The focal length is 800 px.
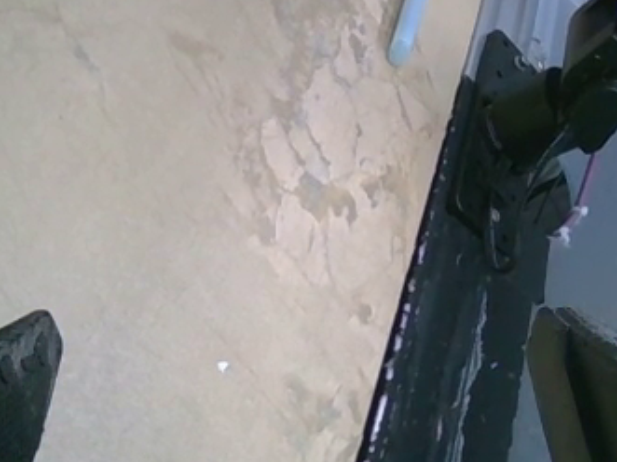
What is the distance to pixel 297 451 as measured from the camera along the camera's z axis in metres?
0.41

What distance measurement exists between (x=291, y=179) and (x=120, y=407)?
16.7cm

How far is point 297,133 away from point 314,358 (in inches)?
5.23

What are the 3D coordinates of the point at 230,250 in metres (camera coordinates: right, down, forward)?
(-0.040, 0.010, 0.416)

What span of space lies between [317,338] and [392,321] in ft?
0.21

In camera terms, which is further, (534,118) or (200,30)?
(534,118)

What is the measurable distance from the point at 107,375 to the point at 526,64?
1.521 ft

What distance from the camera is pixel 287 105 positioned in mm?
477

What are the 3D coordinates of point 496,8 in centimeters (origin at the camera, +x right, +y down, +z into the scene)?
(16.5, -19.4, 68.3)

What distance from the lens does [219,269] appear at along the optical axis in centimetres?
40.8

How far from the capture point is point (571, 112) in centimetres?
52.3

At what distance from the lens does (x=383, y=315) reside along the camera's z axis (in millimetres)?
480

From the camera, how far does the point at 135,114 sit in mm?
399

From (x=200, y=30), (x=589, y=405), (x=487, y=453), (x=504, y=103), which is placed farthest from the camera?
(x=504, y=103)

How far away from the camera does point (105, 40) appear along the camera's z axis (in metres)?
0.40

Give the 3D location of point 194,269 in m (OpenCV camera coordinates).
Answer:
(-0.055, 0.018, 0.397)

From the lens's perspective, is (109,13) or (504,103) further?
(504,103)

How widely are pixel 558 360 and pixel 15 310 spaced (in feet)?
0.82

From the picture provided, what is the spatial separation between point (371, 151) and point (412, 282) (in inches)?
3.47

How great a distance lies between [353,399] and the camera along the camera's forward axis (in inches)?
17.53

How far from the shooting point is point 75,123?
37.5 cm

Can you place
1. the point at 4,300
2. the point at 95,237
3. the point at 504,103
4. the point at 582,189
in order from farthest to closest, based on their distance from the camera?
the point at 582,189
the point at 504,103
the point at 95,237
the point at 4,300

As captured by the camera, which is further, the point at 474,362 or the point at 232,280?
the point at 474,362
